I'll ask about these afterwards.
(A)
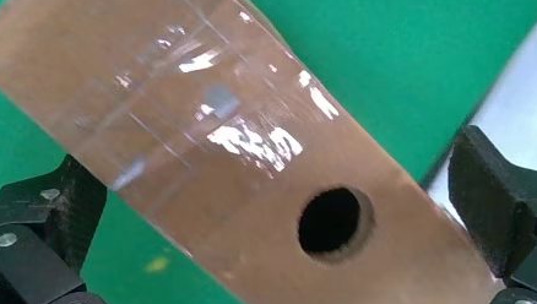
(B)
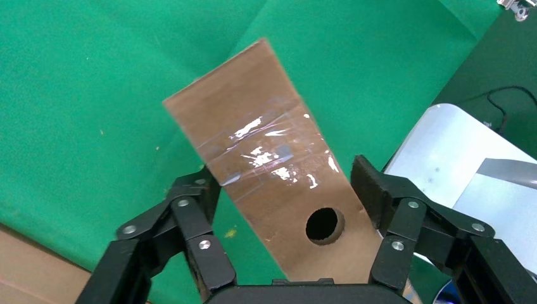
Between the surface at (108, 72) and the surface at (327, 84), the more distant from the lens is the surface at (327, 84).
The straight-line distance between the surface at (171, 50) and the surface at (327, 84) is 8 inches.
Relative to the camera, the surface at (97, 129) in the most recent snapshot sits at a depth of 13 inches.
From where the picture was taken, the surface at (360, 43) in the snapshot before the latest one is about 15 inches away.
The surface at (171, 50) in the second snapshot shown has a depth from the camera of 13 inches.
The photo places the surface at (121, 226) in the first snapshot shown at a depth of 15 inches.
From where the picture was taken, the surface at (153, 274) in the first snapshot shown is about 16 inches away.
